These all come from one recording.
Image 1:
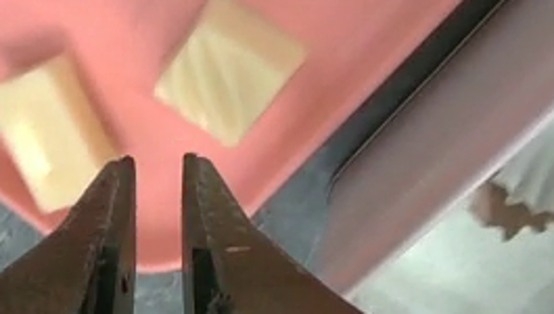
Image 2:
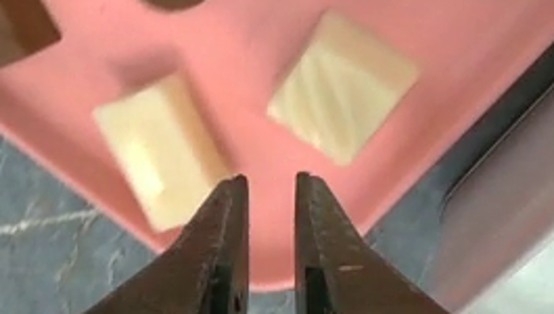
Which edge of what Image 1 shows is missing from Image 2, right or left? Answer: right
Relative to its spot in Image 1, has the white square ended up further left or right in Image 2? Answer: right
